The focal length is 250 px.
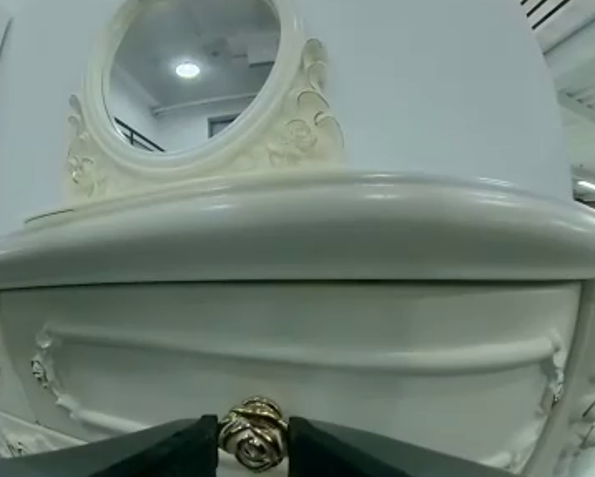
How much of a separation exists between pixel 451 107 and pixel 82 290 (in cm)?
69.5

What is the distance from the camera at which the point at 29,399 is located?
0.088 meters

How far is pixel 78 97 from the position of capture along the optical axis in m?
0.463

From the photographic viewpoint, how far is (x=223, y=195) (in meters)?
0.076

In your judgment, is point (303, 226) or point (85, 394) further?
point (85, 394)

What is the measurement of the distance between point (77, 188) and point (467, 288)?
0.690 m

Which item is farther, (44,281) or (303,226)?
(44,281)

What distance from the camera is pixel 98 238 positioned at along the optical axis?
75mm

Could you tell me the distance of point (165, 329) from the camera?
0.092 meters

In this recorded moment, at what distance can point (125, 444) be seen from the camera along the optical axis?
0.046 meters

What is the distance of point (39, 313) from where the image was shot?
0.304 ft

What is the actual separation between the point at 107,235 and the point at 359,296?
96 mm

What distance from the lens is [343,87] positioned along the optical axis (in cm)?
50.2

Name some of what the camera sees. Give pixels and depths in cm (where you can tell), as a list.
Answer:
- oval mirror (198, 52)
- gold rose-shaped knob (256, 427): 8.1 cm

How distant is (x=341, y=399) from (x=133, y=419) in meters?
0.109

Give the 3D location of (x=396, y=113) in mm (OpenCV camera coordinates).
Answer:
(205, -258, 506)

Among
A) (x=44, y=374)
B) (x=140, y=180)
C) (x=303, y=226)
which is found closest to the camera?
(x=303, y=226)

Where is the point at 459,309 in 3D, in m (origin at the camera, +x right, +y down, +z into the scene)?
(0.063, 0.024, 0.088)
